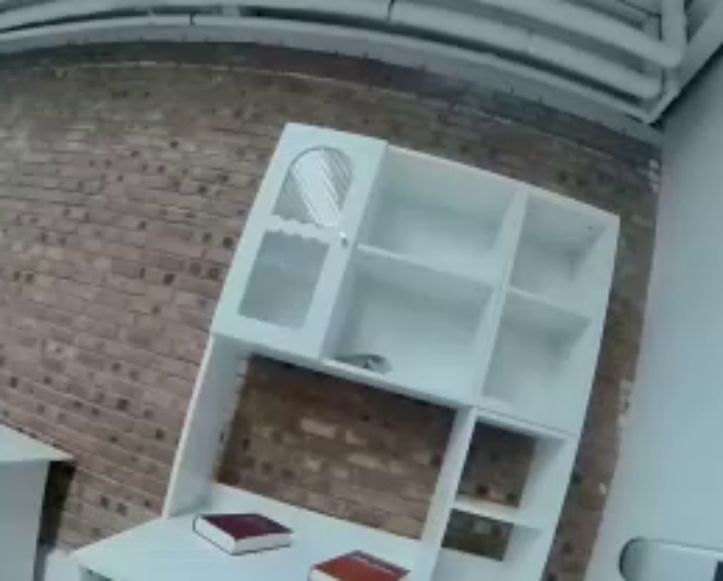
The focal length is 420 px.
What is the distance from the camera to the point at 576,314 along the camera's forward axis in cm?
103.8

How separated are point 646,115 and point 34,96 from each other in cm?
261.3

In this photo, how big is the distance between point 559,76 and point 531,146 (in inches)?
10.87

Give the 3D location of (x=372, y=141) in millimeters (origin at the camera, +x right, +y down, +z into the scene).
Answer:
(29, -417, 1182)

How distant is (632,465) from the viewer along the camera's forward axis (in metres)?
1.10

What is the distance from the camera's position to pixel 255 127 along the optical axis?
159.8 cm

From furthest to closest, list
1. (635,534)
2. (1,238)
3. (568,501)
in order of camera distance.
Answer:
(1,238) > (568,501) > (635,534)

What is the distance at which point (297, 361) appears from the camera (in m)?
1.15

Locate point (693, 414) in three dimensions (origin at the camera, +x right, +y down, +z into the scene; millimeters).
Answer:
(898, 294, 913)

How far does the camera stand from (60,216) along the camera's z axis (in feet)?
5.04

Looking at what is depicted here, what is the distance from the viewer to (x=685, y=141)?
1.36m

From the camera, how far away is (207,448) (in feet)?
3.65

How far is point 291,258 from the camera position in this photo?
1095mm

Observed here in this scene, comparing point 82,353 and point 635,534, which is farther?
point 82,353

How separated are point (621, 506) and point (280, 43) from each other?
216.4 centimetres

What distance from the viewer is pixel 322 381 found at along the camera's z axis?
1295 mm

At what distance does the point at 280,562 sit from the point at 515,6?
68.30 inches

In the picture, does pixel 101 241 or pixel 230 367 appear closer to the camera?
pixel 230 367

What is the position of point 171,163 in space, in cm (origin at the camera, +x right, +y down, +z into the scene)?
(-71.7, -50.4, 157.0)

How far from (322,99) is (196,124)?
0.49 meters

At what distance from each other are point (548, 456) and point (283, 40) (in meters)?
1.85

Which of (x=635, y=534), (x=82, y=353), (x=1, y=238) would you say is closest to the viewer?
(x=635, y=534)

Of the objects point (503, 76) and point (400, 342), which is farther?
point (503, 76)
